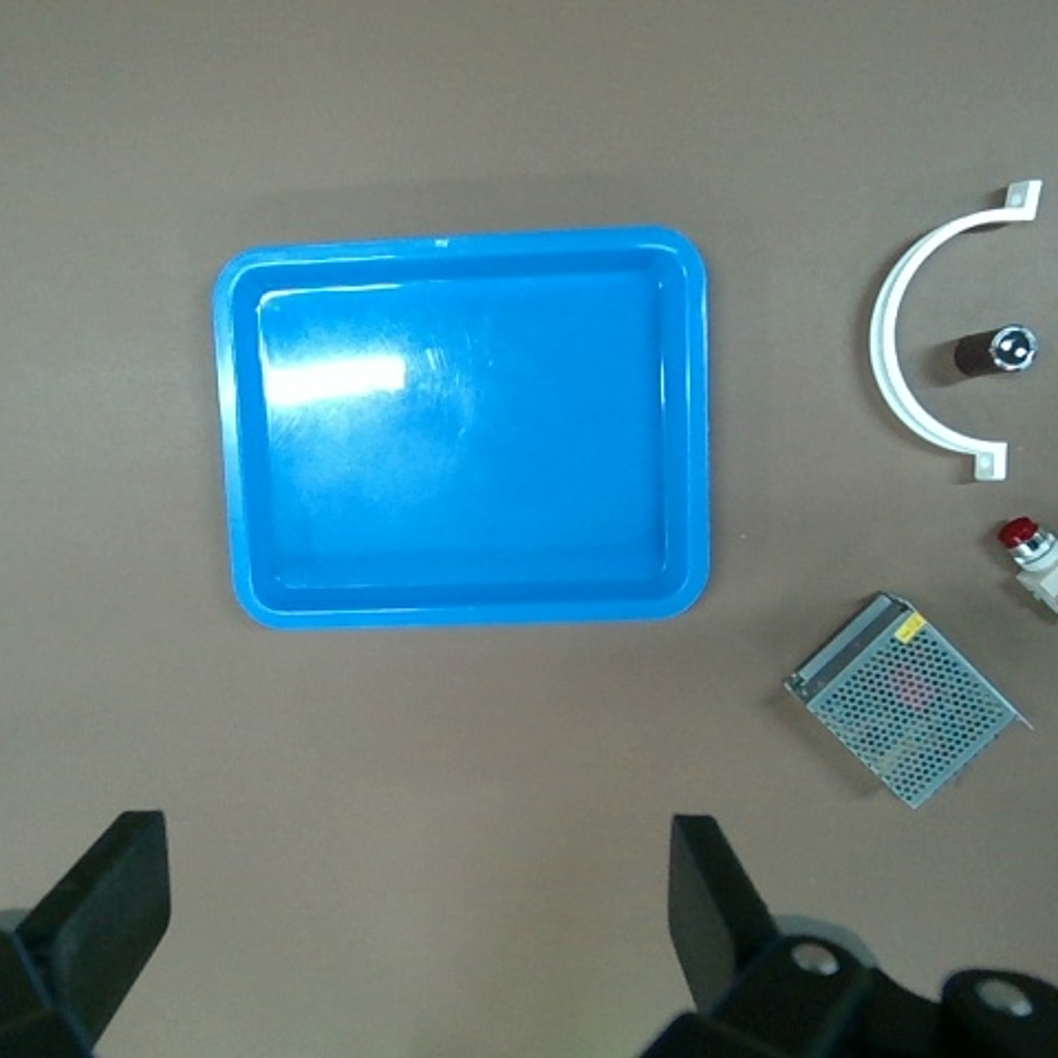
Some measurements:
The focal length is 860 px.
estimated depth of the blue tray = 61.7 centimetres
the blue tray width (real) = 33.3 centimetres
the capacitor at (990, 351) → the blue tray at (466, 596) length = 38.3 centimetres
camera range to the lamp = 56.9 centimetres
